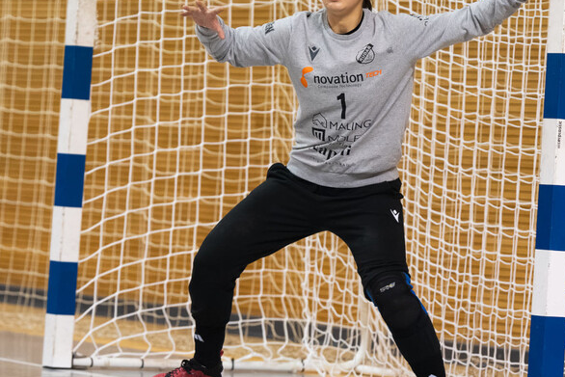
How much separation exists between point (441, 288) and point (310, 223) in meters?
3.63

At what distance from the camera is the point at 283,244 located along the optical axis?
8.45m

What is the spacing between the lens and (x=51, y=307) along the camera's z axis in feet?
34.6

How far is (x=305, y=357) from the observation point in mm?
12521

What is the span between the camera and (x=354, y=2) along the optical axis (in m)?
8.35

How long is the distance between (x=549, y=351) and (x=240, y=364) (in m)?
3.54

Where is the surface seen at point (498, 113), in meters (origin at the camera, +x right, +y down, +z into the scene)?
(1.16, -0.40, 12.26)

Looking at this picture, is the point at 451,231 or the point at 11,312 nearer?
the point at 451,231

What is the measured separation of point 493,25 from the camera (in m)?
8.11

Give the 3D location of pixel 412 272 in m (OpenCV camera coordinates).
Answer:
(0.65, 0.42, 11.52)

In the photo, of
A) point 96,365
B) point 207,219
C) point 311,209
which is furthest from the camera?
point 207,219

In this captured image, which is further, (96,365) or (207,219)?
(207,219)

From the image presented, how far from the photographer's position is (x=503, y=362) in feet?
34.7

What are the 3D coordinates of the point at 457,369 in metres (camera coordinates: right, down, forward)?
(0.86, 0.89, 11.30)

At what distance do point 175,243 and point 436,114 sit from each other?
4.57m

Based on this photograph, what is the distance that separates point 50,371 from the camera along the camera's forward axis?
1050 cm

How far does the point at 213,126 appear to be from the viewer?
1379 cm

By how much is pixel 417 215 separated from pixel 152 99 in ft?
14.8

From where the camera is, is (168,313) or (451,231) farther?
(168,313)

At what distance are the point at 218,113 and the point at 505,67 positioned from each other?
3854 millimetres

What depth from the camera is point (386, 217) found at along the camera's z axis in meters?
8.21

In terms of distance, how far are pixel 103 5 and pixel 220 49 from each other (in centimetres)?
732

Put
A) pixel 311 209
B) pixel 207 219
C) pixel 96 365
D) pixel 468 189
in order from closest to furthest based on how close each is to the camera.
pixel 311 209 < pixel 96 365 < pixel 468 189 < pixel 207 219
